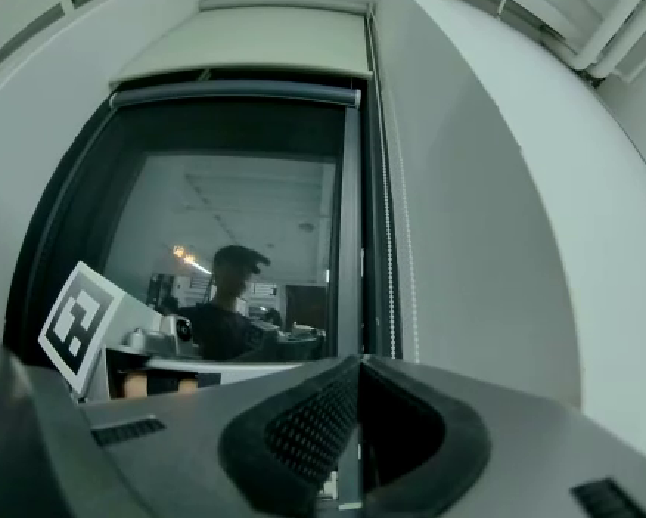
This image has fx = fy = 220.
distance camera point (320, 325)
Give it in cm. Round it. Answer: Approx. 35 centimetres.
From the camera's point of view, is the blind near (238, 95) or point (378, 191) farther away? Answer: The blind near (238, 95).
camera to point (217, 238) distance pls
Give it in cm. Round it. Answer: Approx. 38 centimetres.
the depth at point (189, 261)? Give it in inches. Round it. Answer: Approx. 15 inches.
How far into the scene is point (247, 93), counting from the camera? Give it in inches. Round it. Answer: Approx. 18 inches.
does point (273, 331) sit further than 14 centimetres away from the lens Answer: Yes.
